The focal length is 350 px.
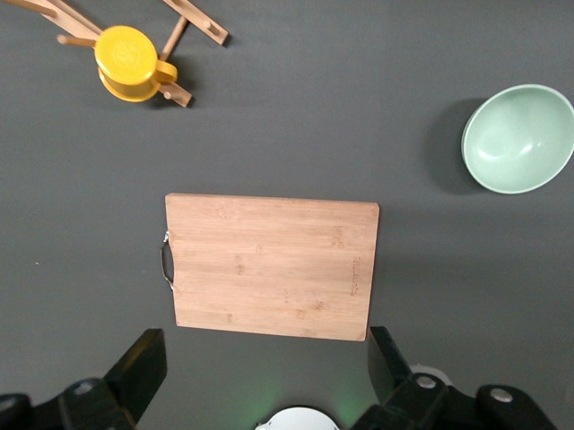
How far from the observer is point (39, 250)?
2.000 ft

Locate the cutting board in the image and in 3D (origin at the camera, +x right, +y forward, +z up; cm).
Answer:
(269, 265), at (-3.3, 56.1, -7.6)

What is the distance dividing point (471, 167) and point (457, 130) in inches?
2.34

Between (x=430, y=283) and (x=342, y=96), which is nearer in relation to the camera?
(x=342, y=96)

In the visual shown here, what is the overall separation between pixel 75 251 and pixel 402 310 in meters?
0.569

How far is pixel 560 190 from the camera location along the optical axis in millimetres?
497

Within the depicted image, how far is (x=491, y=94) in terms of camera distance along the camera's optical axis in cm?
47.1

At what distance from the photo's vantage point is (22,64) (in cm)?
52.1

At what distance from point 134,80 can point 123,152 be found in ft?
0.539

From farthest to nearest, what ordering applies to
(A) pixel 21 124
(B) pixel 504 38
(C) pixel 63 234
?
(C) pixel 63 234 > (A) pixel 21 124 > (B) pixel 504 38

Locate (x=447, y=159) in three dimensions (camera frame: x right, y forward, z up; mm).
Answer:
(228, 501, 85)

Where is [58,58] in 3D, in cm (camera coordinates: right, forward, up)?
(-34.4, 51.4, 23.9)

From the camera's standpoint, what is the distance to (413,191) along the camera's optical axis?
20.39 inches

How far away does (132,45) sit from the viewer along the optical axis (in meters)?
0.406

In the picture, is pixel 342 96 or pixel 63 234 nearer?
pixel 342 96

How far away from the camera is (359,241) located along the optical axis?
1.756 feet

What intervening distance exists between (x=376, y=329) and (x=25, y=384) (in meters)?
0.852

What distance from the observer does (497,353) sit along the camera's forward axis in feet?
1.900
